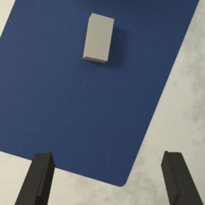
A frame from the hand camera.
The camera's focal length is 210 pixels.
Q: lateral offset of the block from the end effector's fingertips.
0.4 inches left
